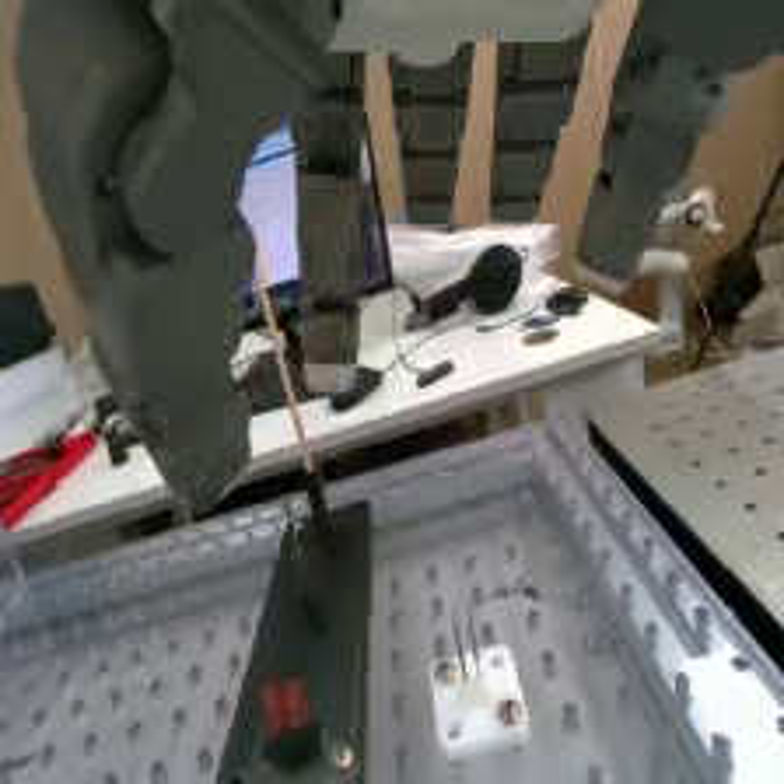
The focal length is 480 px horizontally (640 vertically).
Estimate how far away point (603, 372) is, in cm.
73.2
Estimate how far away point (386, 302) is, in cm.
116.5
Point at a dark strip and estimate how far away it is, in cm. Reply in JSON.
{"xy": [316, 614], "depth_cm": 28.7}
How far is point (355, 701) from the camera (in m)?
0.234
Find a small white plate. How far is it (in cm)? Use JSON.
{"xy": [481, 705], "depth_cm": 21.4}
